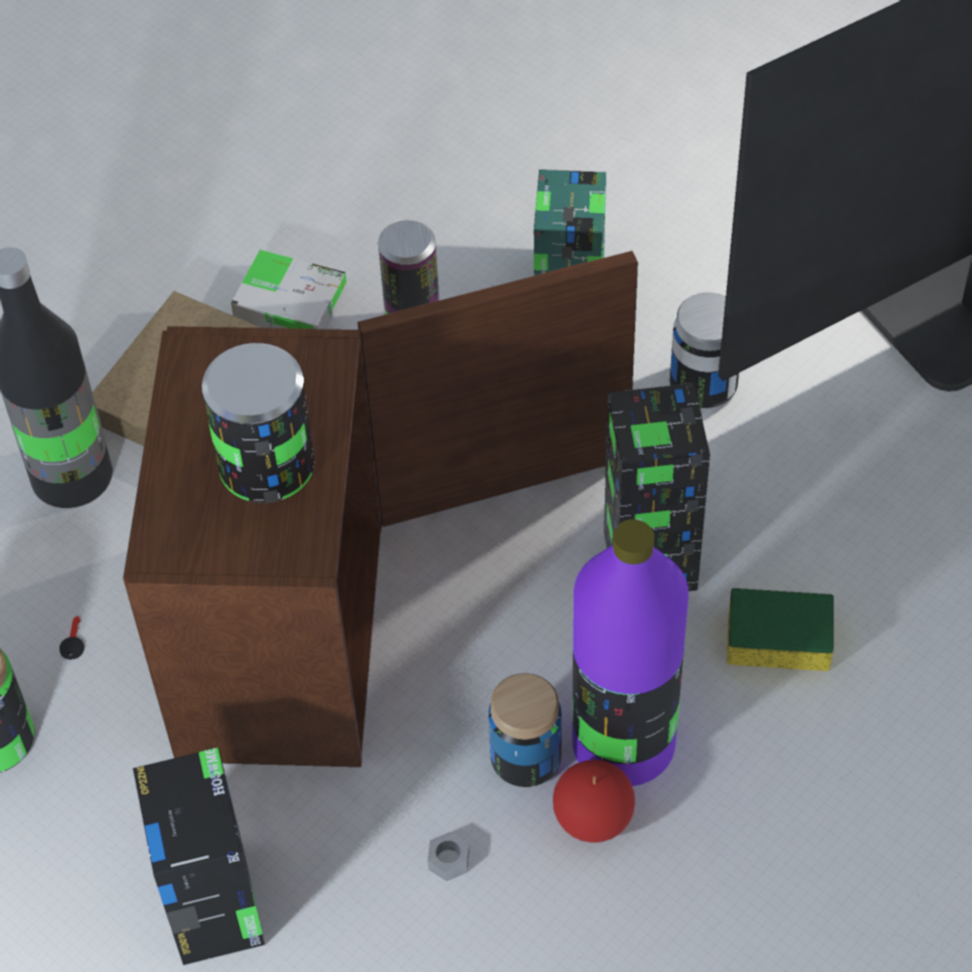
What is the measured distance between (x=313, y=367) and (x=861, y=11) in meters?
0.914

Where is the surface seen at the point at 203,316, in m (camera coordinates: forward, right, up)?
(2.190, -0.268, 0.161)

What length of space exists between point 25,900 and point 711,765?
0.577 meters

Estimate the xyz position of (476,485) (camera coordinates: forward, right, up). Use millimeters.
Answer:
(2073, -8, 0)

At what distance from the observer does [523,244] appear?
89.49 inches

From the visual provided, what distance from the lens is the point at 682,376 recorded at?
83.45 inches

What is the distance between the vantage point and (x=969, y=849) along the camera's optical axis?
1886 millimetres

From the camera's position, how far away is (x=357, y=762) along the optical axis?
1936mm

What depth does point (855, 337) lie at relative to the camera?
2.195 m

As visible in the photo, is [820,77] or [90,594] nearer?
[820,77]

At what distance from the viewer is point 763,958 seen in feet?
6.022

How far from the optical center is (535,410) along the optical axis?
6.594 feet

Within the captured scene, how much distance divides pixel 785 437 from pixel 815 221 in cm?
24.8

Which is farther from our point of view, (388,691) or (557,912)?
(388,691)

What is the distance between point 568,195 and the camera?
84.75 inches

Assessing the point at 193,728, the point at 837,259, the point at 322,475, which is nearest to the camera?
the point at 322,475

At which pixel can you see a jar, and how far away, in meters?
(525,730), 1.850 meters

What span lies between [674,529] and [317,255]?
20.79 inches
